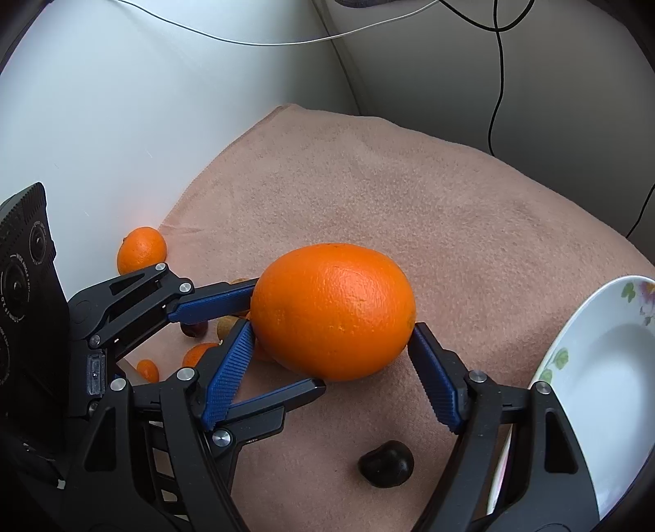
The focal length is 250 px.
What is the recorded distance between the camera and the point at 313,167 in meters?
0.225

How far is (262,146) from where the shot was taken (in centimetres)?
27.9

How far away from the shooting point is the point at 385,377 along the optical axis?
0.126m

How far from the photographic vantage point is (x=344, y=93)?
385mm

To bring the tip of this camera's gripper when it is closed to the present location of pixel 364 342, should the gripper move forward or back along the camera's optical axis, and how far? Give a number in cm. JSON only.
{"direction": "back", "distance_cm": 4.0}

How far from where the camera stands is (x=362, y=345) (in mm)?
89

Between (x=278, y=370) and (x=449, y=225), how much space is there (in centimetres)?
14.6

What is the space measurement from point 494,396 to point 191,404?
3.75 inches

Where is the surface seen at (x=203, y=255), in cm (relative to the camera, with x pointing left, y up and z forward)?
(12.5, 0.2, 22.9)

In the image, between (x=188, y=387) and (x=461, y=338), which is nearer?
(x=188, y=387)

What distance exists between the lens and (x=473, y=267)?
0.439ft

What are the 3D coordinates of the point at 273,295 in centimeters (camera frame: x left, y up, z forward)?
(2.2, -1.5, 9.7)

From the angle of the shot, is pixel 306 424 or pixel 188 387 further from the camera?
pixel 306 424

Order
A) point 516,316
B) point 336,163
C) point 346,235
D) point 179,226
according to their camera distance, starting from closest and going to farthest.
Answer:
1. point 516,316
2. point 346,235
3. point 336,163
4. point 179,226

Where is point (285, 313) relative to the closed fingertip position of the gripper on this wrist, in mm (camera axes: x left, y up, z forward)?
(18, 16, -37)

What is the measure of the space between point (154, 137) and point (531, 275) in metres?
0.381

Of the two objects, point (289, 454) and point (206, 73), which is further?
point (206, 73)

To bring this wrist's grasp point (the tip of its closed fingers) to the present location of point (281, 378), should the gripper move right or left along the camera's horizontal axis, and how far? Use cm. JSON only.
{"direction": "left", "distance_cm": 3.2}

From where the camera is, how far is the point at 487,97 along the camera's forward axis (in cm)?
21.1

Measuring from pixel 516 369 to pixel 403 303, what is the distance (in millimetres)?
83

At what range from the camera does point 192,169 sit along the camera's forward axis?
0.284 meters

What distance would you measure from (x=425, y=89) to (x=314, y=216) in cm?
26.2

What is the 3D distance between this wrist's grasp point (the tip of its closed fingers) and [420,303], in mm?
54

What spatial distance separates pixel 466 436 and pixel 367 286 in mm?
63

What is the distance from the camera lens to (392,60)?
0.880ft

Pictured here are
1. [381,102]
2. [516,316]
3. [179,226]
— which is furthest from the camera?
[381,102]

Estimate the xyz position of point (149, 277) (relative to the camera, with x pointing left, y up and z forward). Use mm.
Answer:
(107, -11, 122)
